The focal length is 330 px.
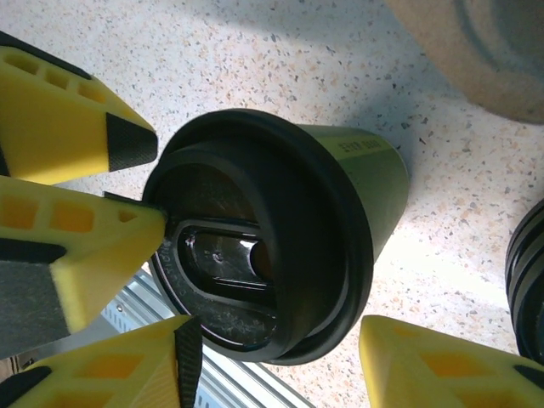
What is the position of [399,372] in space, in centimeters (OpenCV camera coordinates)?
(2.4, 3.2, 6.4)

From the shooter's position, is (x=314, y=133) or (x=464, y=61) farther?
(x=314, y=133)

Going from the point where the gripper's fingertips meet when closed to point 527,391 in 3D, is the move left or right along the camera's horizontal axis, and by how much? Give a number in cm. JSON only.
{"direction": "right", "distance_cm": 4.0}

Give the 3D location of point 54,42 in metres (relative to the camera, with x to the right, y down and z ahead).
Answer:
(-0.236, -0.179, 0.356)

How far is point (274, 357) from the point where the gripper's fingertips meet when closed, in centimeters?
1.0

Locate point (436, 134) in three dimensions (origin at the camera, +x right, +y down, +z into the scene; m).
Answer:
(0.082, -0.037, 0.166)

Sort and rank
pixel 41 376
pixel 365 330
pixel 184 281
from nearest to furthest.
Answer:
1. pixel 41 376
2. pixel 365 330
3. pixel 184 281

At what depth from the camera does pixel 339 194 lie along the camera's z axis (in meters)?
0.086

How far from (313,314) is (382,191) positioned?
0.063 meters

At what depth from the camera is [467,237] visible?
0.170 m

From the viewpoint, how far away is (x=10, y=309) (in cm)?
8.0

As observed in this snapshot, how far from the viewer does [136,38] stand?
27.8cm

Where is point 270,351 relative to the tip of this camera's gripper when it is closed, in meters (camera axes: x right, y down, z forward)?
(-0.002, 0.007, 0.002)

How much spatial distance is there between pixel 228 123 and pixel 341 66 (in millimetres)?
113

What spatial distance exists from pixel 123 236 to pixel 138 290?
0.330 meters

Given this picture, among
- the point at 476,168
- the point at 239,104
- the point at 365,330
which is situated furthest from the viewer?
the point at 239,104

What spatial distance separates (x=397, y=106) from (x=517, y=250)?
3.49 inches

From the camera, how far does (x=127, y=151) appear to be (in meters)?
0.140

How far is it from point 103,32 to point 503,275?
14.22 inches

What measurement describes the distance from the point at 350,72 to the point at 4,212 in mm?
168

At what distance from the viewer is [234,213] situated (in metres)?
0.095

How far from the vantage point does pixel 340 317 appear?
0.307ft

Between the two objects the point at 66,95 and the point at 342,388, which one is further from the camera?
the point at 342,388

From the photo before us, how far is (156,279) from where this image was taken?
0.404 ft

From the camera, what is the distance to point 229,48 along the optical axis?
22.6 centimetres

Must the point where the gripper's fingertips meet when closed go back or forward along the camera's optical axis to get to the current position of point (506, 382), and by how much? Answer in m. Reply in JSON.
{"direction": "back", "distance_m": 0.037}
